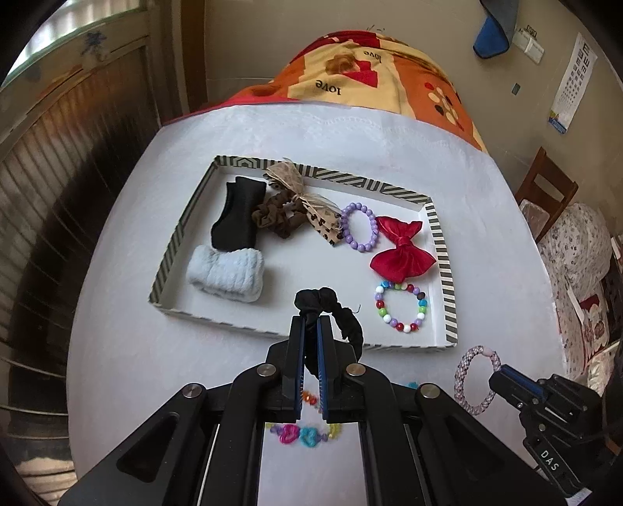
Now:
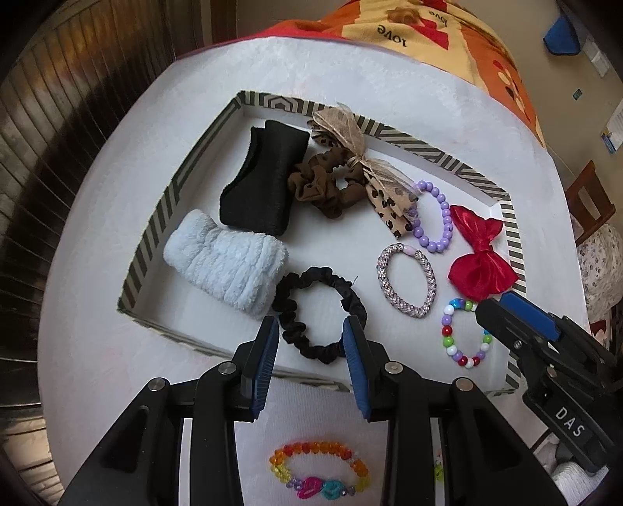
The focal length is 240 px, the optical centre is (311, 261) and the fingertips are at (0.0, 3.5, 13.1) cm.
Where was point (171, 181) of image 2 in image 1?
[178, 222]
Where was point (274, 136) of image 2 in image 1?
[241, 187]
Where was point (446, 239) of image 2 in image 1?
[373, 240]
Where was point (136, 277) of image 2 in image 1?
[160, 282]
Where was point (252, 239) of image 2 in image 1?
[241, 252]
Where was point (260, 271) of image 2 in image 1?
[251, 267]
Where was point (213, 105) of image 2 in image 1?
[198, 165]
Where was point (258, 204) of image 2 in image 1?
[235, 232]
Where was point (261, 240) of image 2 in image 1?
[247, 252]
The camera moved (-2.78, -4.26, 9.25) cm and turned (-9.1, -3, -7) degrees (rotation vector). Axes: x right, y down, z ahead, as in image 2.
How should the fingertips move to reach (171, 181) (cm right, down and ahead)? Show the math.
In image 1: (178, 222)
Lens distortion: large, but it has little effect on this depth
Without the rotation = (178, 222) rotated by (9.1, 3, 7) degrees = (197, 167)
Parallax in x = 197 - 171 = 26 px
Pixels from centre = 197 - 311 = -114 px
Depth = (focal length · move right - pixels from centre · move ahead) / parallax = (240 · (-2.78) - (-114) · 9.25) / 26 = (-667.2 - (-1054.5)) / 26 = 387.3 / 26 = 14.9 cm
Right of the camera ≈ -10.4 cm
Down from the camera ≈ -6.0 cm
Offset = (right, down, depth) - fingertips = (-10.4, -6.0, 14.9) - (0.0, 3.5, 13.1) = (-10.4, -9.5, 1.8) cm
Is that point where the fingertips would close? no
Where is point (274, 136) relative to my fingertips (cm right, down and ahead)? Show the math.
In image 1: (241, 187)
Lens distortion: too large to triangulate
Depth ≈ 17.6 cm
Right of the camera ≈ -3.0 cm
Down from the camera ≈ -10.2 cm
Offset = (right, down, depth) - fingertips = (-3.0, -10.2, 17.6) - (0.0, 3.5, 13.1) = (-3.0, -13.7, 4.5) cm
Is that point where the fingertips would close? no
